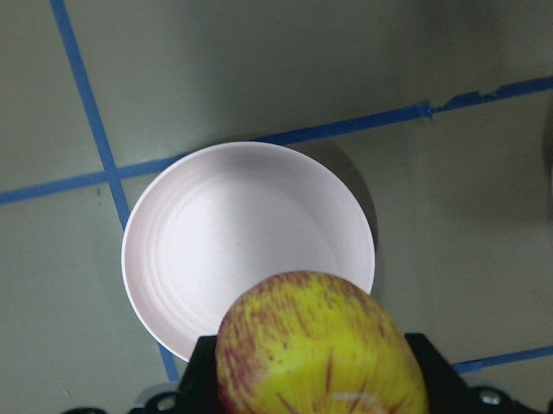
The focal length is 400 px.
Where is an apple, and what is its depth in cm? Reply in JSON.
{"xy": [308, 344], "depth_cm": 13.2}
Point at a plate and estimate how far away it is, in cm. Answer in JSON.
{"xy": [240, 213], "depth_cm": 32.8}
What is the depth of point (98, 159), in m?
0.321
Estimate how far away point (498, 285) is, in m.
0.347
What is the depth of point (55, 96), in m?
0.308
